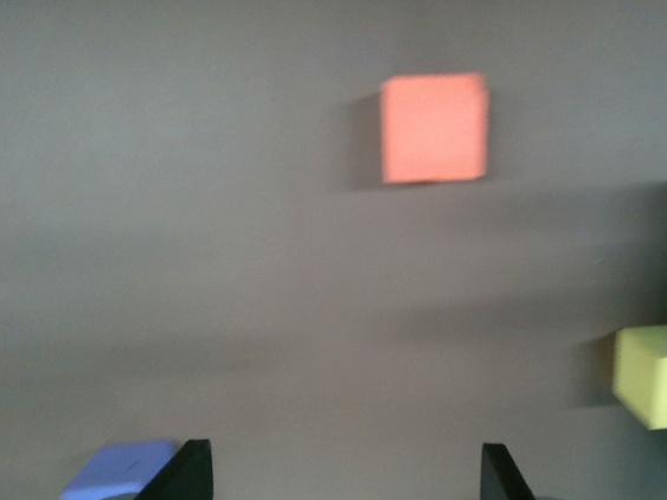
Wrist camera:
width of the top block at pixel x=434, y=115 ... 6.5 centimetres.
